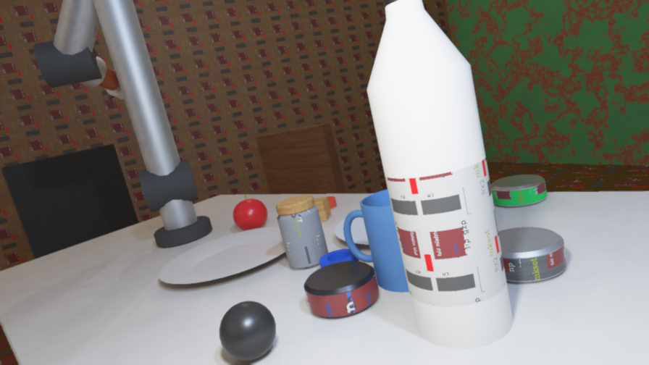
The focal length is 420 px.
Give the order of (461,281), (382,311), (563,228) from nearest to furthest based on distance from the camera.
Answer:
1. (461,281)
2. (382,311)
3. (563,228)

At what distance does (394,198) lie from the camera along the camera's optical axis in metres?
0.369

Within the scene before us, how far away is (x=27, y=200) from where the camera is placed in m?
1.669

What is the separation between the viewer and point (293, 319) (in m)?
0.487

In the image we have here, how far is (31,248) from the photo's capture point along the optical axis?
169.2cm

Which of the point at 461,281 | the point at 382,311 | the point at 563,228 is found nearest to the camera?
the point at 461,281

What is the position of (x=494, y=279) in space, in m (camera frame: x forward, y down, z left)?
(0.359, 0.082, -0.144)

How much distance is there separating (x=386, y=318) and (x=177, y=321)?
28.6 cm

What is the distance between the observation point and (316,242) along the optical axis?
62.7 centimetres

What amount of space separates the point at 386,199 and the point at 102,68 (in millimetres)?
843

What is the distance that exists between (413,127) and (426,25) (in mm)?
83

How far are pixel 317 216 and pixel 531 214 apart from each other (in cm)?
32.2

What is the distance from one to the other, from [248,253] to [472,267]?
19.37 inches

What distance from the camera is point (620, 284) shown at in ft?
1.325

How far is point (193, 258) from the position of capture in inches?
31.22

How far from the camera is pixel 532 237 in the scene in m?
0.472

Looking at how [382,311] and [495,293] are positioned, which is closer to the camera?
[495,293]

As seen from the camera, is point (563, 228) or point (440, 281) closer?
point (440, 281)

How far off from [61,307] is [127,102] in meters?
0.435

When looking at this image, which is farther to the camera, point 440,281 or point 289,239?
point 289,239

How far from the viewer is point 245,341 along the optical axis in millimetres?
399

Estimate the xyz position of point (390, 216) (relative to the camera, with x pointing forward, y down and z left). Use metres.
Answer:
(0.473, 0.038, -0.073)

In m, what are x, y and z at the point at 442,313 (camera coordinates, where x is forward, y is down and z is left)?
(0.364, 0.112, -0.101)
